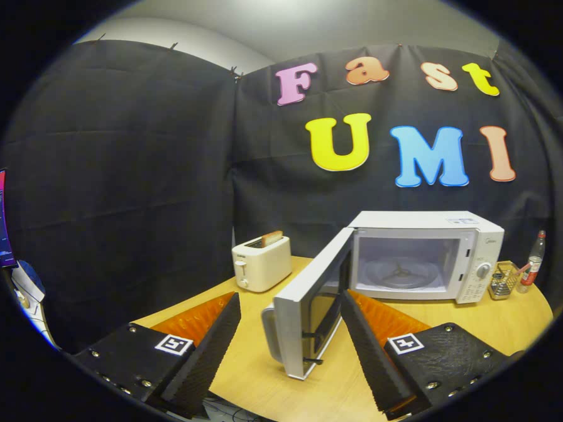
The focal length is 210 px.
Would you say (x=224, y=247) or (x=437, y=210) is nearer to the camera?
(x=437, y=210)

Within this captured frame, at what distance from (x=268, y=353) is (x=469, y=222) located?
0.578 metres

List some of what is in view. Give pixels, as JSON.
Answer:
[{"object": "microwave", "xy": [425, 255]}]

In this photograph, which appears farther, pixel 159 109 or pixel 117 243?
pixel 159 109

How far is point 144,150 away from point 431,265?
1178 mm

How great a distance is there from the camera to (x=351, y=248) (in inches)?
17.25

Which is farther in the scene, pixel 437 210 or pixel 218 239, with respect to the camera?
pixel 218 239

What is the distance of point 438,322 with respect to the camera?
298 mm

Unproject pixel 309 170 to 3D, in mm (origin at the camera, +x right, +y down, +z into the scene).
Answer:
(130, -219, 945)

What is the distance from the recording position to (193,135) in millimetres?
869

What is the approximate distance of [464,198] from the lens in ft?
2.008

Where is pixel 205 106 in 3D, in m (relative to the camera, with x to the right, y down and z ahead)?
(-0.405, -0.628, 0.898)

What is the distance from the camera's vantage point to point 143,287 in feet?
2.232

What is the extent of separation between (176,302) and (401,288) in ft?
3.047

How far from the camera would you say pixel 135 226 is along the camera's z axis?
2.236ft

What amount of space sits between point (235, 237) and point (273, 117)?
793mm

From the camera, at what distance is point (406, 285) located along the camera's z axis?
1.497ft

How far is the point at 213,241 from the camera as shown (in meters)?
0.986
